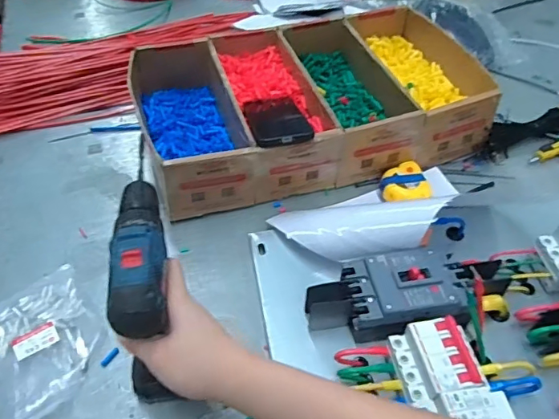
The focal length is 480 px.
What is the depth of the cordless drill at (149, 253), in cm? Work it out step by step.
Edge pixels: (140, 135), (164, 402)
Real span ≈ 28.2 cm
Apparent span = √((164 - 140)² + (402 - 135)²) = 268 px
Distance = focal length × real span / apparent span = 480 × 28.2 / 268 = 50.5 cm
